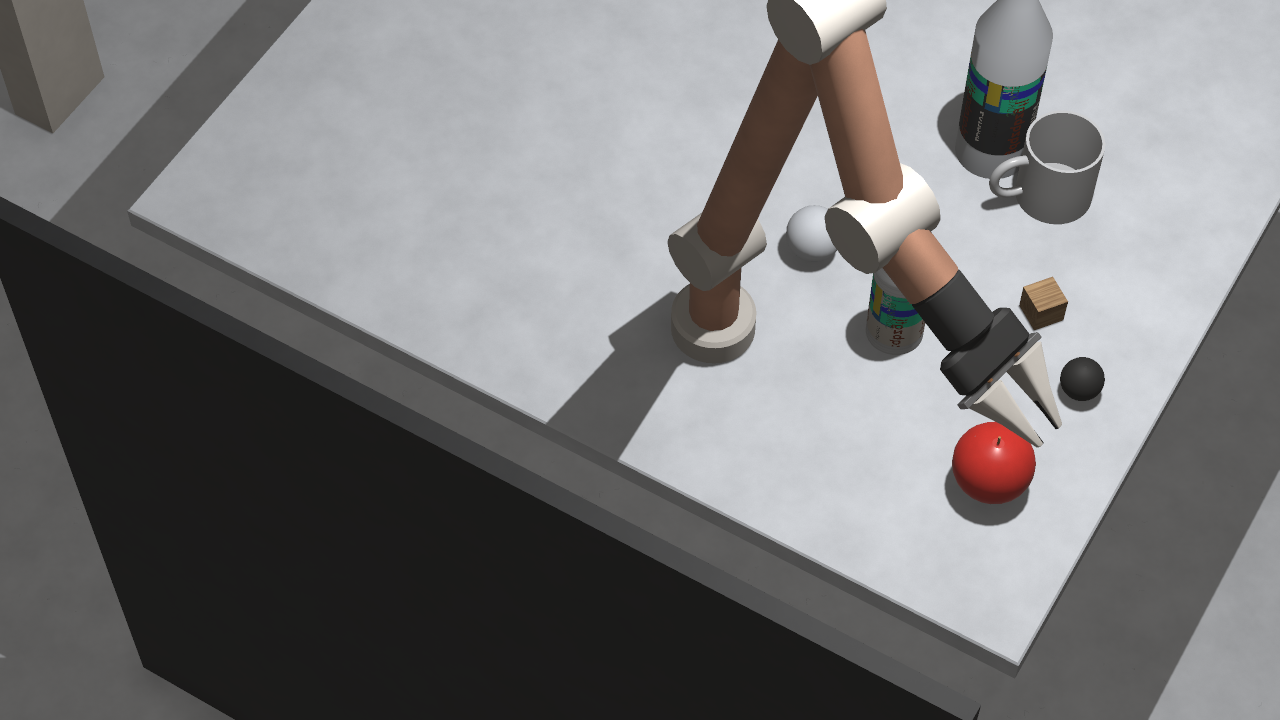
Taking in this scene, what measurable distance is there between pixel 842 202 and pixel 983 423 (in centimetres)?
43.1

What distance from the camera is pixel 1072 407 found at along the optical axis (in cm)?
245.2

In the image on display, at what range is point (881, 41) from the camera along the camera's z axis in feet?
8.872

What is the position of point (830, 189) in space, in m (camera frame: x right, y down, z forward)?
(0.196, -0.175, 2.596)

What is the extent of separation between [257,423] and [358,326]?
0.179 metres

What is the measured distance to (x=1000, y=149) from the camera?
8.405ft

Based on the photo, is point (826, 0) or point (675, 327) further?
point (675, 327)

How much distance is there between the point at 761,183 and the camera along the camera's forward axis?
2.206 m

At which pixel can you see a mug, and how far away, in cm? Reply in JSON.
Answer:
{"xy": [1055, 167], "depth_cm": 260.7}

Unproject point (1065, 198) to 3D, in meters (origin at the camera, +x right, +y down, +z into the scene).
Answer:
(0.427, -0.162, 2.536)

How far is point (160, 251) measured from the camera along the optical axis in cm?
349.9

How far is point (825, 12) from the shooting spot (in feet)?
6.342

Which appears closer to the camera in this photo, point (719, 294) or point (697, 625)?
point (697, 625)

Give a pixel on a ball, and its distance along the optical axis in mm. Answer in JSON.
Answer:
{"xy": [809, 234], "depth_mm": 2503}

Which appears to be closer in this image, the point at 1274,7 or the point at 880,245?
the point at 880,245

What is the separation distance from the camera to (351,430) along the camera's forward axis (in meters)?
2.270

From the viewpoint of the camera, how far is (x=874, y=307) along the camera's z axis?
2442mm

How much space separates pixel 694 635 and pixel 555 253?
19.92 inches

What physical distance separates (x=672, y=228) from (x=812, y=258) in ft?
0.497
